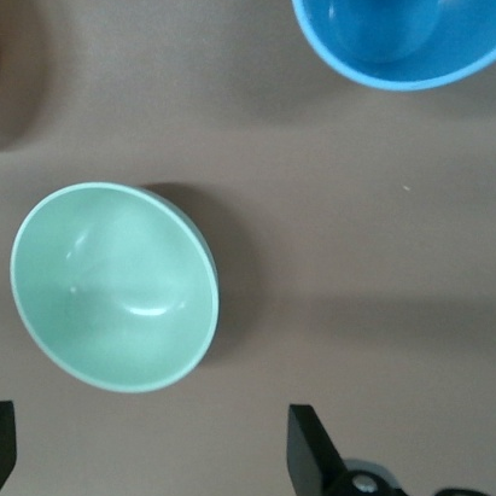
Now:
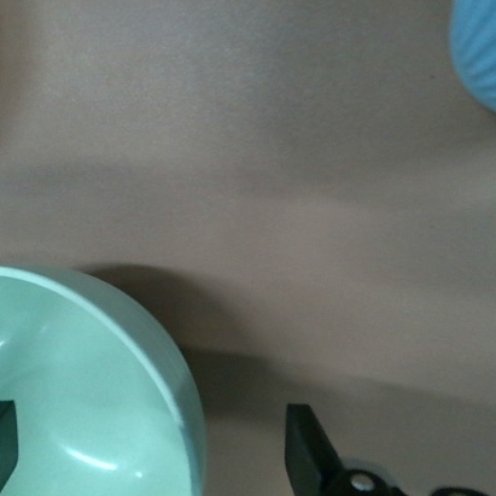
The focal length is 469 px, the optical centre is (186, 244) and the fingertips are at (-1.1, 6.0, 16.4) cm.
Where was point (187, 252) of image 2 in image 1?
[193, 170]
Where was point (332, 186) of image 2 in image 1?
[275, 117]
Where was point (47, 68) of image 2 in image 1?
[88, 61]
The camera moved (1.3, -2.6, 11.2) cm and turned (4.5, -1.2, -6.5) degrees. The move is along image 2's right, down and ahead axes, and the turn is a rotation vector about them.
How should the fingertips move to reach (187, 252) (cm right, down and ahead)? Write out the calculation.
Same point in image 1: (193, 170)
Lens distortion: small
Corrected for the turn = (193, 170) rotated by (-4.5, 1.2, 6.5) degrees = (209, 209)
Disparity in y = 209 - 252 = -43 px
Pixels from centre = 209 - 244 = -35 px
Depth = (focal length · move down - pixels from centre · move ahead) / disparity = (469 · (-2.6) - (-35) · 11.2) / (-43) = (-1219.4 - (-392)) / (-43) = -827.4 / (-43) = 19.2 cm
Right of the camera = (x - centre x) · depth / focal length = (187 - 186) · 19.2 / 469 = 0.0 cm
Down from the camera = (y - centre y) · depth / focal length = (252 - 244) · 19.2 / 469 = 0.3 cm
Offset = (right, down, depth) - fingertips = (0.0, 0.3, 19.2) - (-1.1, 6.0, 16.4) = (1.1, -5.7, 2.8) cm
Would closing now pinch that exact spot? no
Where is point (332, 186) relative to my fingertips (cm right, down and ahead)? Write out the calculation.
Same point in image 1: (275, 117)
Lens distortion: small
Corrected for the turn = (275, 117) rotated by (-4.5, 1.2, 6.5) degrees = (295, 166)
Disparity in x = 295 - 332 = -37 px
Pixels from centre = 295 - 186 = 109 px
Depth = (focal length · move right - pixels from centre · move ahead) / disparity = (469 · 1.3 - 109 · 11.2) / (-37) = (609.7 - 1220.8) / (-37) = -611.1 / (-37) = 16.5 cm
Right of the camera = (x - centre x) · depth / focal length = (332 - 186) · 16.5 / 469 = 5.1 cm
Down from the camera = (y - centre y) · depth / focal length = (186 - 244) · 16.5 / 469 = -2.0 cm
Offset = (right, down, depth) - fingertips = (5.1, -2.0, 16.5) - (-1.1, 6.0, 16.4) = (6.2, -8.0, 0.1) cm
Would closing now pinch that exact spot? no
